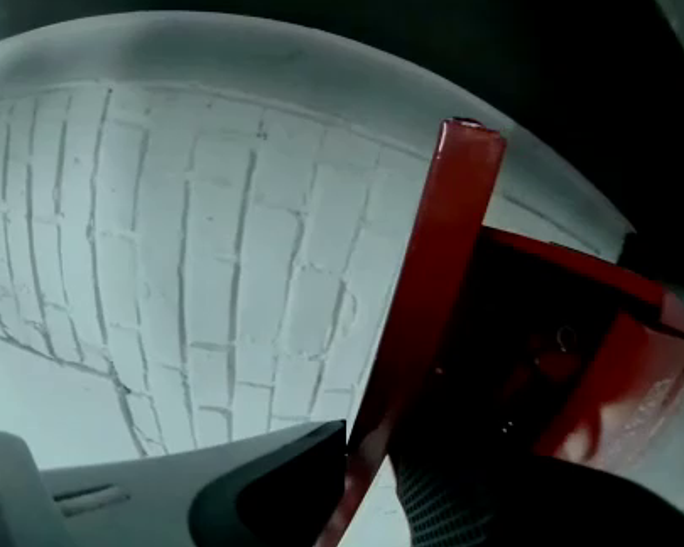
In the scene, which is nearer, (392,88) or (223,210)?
(392,88)

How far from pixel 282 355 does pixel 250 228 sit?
0.168 meters

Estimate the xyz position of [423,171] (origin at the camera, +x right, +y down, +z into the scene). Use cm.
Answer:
(8.3, -11.1, 25.6)

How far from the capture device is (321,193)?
0.263 metres

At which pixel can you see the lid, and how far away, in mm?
(419, 281), 75 mm

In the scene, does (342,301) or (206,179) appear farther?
(342,301)

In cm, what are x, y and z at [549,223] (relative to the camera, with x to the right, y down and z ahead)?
(28.5, -7.8, 28.6)

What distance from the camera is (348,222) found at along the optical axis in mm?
274

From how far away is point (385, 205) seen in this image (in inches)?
10.60

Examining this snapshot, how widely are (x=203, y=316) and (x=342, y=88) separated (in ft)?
0.981

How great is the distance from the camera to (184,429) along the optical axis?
14.79 inches

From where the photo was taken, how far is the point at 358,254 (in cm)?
28.8

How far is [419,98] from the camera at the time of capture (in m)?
0.226

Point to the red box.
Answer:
(613, 367)

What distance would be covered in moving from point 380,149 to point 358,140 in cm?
2.3

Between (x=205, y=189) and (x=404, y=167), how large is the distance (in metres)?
0.208

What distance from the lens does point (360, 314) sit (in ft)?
1.039

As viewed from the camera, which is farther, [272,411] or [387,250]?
[272,411]

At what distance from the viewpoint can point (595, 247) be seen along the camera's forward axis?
0.305 m
